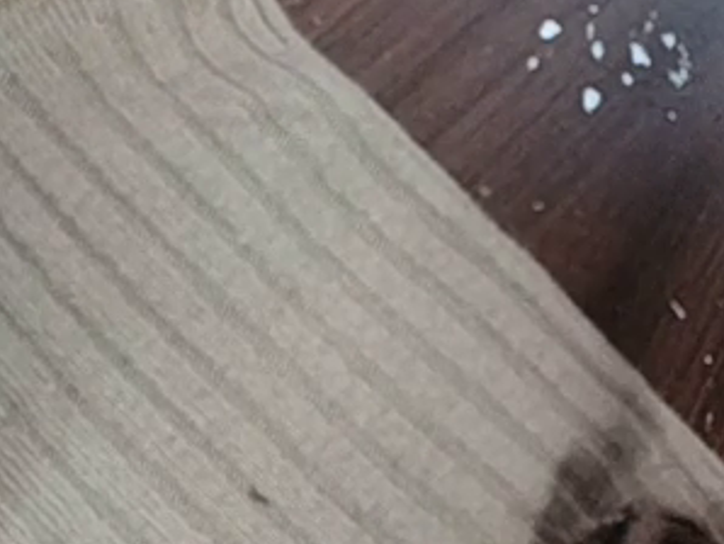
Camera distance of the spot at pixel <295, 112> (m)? 0.105 m.
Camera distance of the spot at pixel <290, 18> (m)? 0.116 m.
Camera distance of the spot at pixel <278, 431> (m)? 0.093 m.
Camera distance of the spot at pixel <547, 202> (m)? 0.118 m.
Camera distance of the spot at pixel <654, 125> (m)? 0.128 m.
